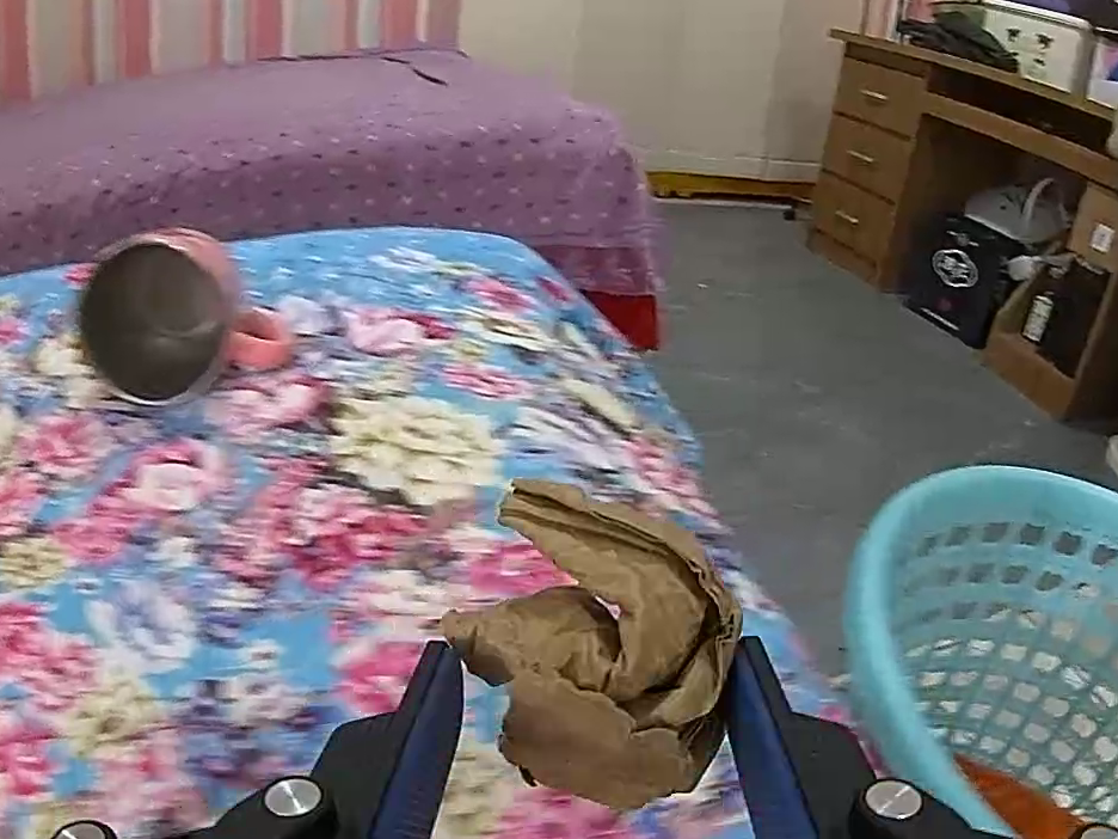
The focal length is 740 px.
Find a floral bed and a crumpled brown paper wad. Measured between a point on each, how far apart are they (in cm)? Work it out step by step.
Floral bed: at (137, 580), depth: about 21.5 cm
Crumpled brown paper wad: at (609, 675), depth: about 10.2 cm
Difference in the image plane: about 15.5 cm
Depth difference = 21.5 - 10.2 = 11.3 cm
Straight-line distance = sqrt(difference in the image plane^2 + depth difference^2) = sqrt(15.5^2 + 11.3^2) = 19.2 cm
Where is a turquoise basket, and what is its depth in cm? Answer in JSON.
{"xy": [1087, 675], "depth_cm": 32.6}
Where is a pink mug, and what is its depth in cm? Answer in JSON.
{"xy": [167, 323], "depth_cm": 31.7}
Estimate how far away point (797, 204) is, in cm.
267.3
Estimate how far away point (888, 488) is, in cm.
119.3
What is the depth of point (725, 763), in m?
0.181
